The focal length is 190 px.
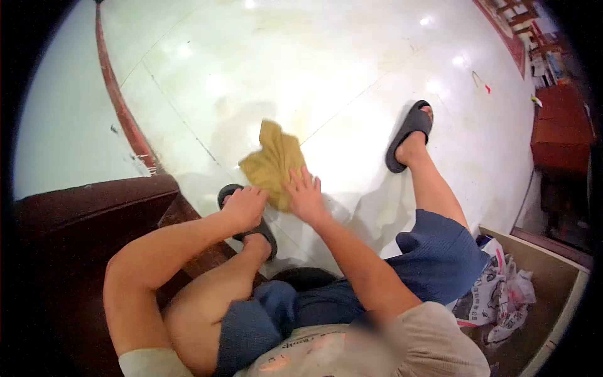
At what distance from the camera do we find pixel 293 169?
21.69 inches

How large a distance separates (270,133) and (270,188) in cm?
16.0

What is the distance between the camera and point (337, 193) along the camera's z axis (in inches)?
23.80

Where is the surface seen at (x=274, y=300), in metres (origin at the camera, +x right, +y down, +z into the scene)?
(-0.066, 0.219, 0.322)

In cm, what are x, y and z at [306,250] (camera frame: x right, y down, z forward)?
(-0.7, 20.1, 59.4)

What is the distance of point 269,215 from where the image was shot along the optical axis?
570mm

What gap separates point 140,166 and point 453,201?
2.786 ft

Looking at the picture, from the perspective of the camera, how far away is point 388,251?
0.617 metres

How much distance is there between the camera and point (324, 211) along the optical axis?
0.480 m

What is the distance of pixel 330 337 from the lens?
21.3 cm

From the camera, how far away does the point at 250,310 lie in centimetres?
27.4

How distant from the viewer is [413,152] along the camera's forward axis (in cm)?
50.2

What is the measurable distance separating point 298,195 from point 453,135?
0.649m

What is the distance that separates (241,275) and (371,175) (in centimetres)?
47.0

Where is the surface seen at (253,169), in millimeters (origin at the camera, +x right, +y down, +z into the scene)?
(-158, -49, 536)

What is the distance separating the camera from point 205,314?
7.93 inches
